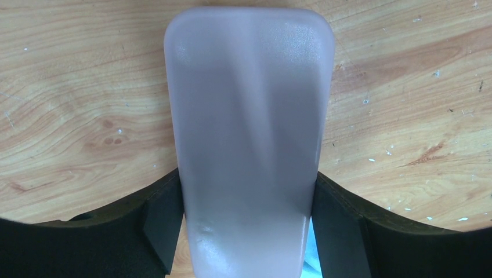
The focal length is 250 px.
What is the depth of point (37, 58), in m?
0.123
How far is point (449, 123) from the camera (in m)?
0.148
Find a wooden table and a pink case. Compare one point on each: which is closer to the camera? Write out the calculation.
Wooden table: at (87, 87), depth: about 13.1 cm
Pink case: at (249, 87), depth: about 10.1 cm
Compare the depths: 10.1 < 13.1
Closer to the camera: pink case
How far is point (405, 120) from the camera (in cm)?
14.6
